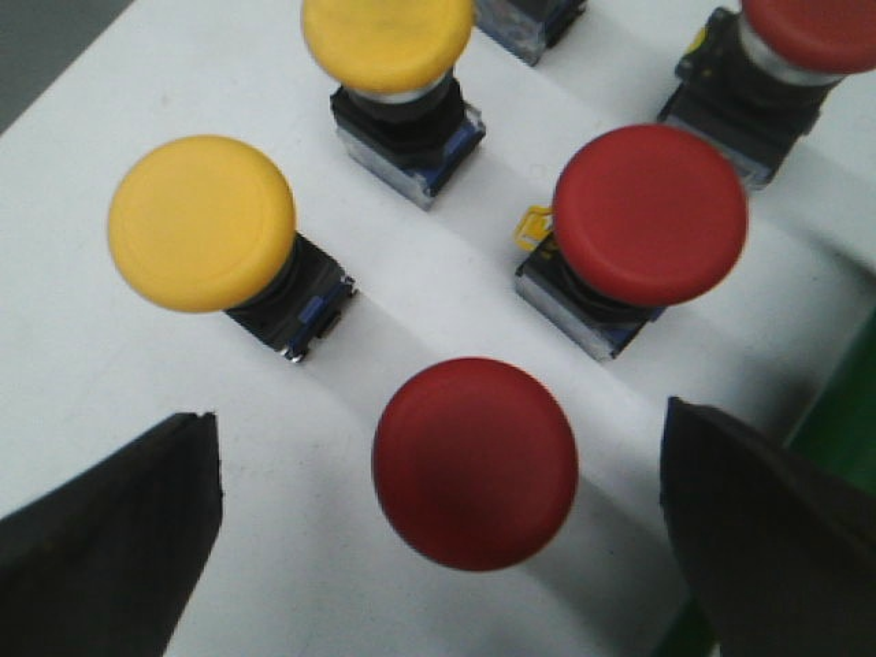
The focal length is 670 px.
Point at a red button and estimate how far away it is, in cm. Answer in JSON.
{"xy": [475, 457], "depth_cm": 12.6}
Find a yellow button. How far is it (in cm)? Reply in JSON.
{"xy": [201, 212], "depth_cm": 13.9}
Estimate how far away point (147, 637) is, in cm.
8.4
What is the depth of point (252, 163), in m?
0.142
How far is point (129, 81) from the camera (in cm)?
23.1
